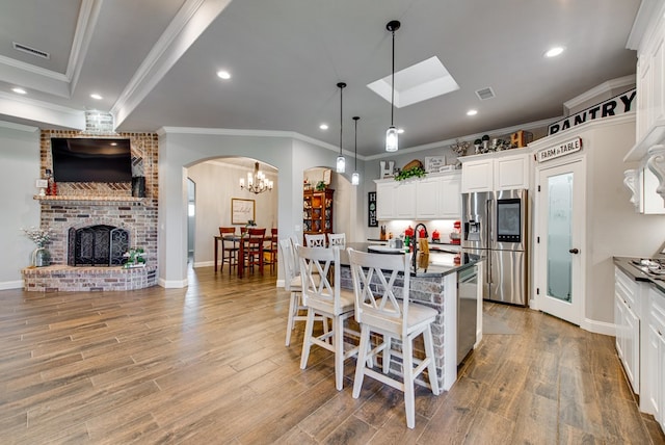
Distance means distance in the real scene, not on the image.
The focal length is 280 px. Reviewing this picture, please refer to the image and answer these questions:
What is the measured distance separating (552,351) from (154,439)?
3.38 m

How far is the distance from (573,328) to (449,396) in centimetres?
242

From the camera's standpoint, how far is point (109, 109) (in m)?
5.11

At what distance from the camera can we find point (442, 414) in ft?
5.98

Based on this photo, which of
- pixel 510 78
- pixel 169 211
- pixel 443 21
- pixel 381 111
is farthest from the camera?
pixel 169 211

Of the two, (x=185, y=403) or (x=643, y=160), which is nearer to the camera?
(x=185, y=403)

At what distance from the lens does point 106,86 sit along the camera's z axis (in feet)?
13.6

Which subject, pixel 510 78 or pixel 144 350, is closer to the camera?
pixel 144 350

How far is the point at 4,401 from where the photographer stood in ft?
6.22

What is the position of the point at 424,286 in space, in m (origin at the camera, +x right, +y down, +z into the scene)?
(0.73, 0.51, 2.18)

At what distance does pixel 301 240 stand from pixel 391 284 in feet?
12.7

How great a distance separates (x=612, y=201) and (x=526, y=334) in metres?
1.78

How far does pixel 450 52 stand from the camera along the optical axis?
2.80 m

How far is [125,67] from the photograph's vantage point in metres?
3.60

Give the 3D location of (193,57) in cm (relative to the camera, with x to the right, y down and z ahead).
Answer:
(-145, -172, 289)

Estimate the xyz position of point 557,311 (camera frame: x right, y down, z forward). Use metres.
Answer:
(2.97, 1.17, 3.64)

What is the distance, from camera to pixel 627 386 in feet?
6.97

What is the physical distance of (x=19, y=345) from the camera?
270cm

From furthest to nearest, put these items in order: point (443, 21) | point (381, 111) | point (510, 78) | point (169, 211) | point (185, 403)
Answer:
point (169, 211) > point (381, 111) > point (510, 78) > point (443, 21) > point (185, 403)

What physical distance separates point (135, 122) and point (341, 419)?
5.51 m

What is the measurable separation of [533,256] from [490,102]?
232 centimetres

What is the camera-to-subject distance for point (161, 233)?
5383 mm

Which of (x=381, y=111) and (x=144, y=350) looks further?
(x=381, y=111)
